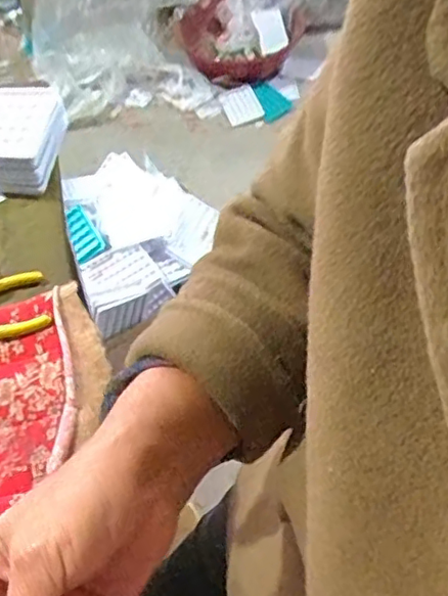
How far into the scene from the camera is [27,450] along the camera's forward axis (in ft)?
1.193

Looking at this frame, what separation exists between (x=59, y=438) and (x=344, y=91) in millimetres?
255

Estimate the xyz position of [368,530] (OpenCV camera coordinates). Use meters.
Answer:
(0.049, 0.078, 0.197)

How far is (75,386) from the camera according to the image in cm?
38.6

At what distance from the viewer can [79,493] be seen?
23.9cm

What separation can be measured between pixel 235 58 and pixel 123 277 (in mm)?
1075

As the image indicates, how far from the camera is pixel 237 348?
0.304 meters

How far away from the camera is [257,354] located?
30.7cm

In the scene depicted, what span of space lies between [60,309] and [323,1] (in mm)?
1655

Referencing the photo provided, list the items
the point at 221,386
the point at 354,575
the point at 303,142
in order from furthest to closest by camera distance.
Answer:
the point at 303,142 > the point at 221,386 > the point at 354,575

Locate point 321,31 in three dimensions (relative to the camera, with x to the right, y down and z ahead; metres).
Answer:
(0.261, -0.714, 1.813)

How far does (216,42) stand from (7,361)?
1.598m

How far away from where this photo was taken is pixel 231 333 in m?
0.306

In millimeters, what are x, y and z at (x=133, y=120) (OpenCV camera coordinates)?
(-245, -465, 1695)

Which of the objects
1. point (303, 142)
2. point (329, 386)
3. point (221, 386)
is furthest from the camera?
point (303, 142)

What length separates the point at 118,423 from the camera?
0.885ft

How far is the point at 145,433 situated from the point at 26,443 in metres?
0.139

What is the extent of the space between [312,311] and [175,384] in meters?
0.091

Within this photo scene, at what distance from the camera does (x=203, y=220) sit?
3.338ft

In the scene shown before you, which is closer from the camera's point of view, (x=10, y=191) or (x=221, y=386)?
(x=221, y=386)

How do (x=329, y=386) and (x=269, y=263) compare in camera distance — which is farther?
(x=269, y=263)

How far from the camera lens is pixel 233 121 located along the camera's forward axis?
1.709 m

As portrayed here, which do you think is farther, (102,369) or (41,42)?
(41,42)
